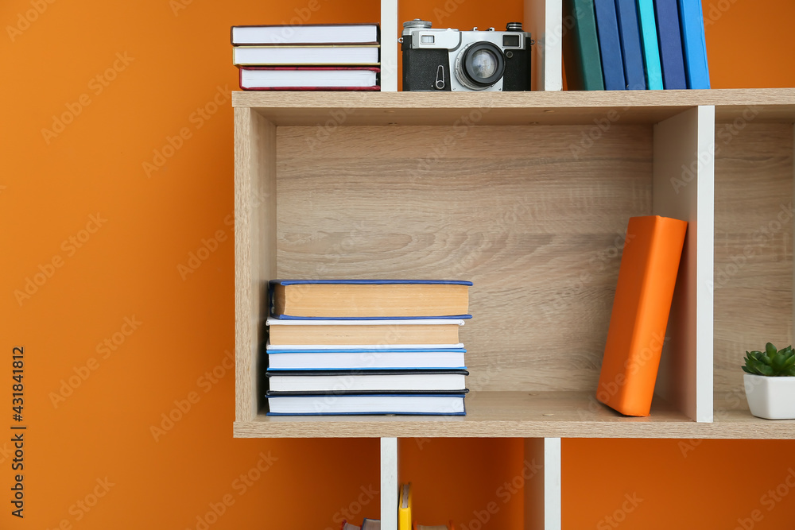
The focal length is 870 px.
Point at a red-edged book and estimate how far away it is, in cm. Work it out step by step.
Location: (310, 77)
Edge pixels: (240, 77), (378, 80)
Size in the image = √((378 - 240)² + (80 - 77)²) = 138 px
Real size ≈ 14.8 cm
Depth = focal length × real size / size in the image = 870 × 14.8 / 138 = 93.3 cm
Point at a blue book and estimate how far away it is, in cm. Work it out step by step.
Location: (367, 404)
Edge pixels: (269, 404), (463, 403)
Size in the image = √((463 - 269)² + (404 - 403)²) = 194 px
Real size ≈ 21.3 cm
Depth = focal length × real size / size in the image = 870 × 21.3 / 194 = 95.5 cm
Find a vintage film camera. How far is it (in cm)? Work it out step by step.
Location: (465, 58)
Edge pixels: (403, 56), (529, 61)
Size in the image = √((529 - 403)² + (61 - 56)²) = 126 px
Real size ≈ 14.0 cm
Depth = focal length × real size / size in the image = 870 × 14.0 / 126 = 96.7 cm
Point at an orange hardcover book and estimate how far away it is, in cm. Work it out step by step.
Location: (641, 312)
Edge pixels: (622, 412), (658, 215)
Size in the image = √((658 - 622)² + (412 - 215)²) = 200 px
Real size ≈ 22.0 cm
Depth = focal length × real size / size in the image = 870 × 22.0 / 200 = 95.7 cm
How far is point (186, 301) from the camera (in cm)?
114.9
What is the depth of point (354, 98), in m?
0.926
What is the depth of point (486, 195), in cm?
109.8
